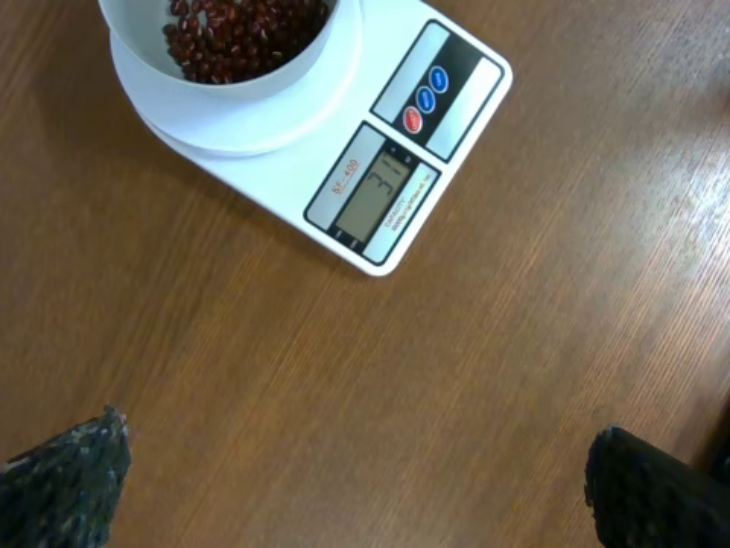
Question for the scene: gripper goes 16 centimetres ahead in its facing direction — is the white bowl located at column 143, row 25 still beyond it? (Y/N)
Y.
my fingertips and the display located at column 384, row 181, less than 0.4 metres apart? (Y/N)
Y.
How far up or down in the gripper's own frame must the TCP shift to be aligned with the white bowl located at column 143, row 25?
Shift 8 centimetres up.
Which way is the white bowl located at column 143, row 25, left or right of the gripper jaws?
Left, judging by the image.
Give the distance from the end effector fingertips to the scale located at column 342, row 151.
Looks like 22 centimetres.
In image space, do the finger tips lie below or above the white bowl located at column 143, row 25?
In the photo, the finger tips are below the white bowl located at column 143, row 25.
